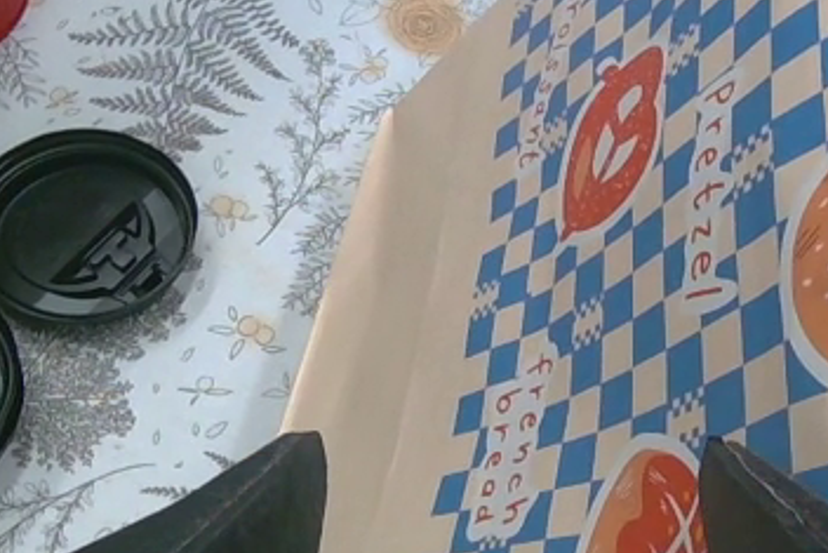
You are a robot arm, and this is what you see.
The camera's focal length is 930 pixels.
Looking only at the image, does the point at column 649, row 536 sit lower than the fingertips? yes
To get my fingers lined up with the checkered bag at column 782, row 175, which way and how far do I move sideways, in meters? 0.050m right
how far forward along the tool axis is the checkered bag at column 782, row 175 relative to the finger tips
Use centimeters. 5.3cm
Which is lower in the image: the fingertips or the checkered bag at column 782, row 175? the fingertips
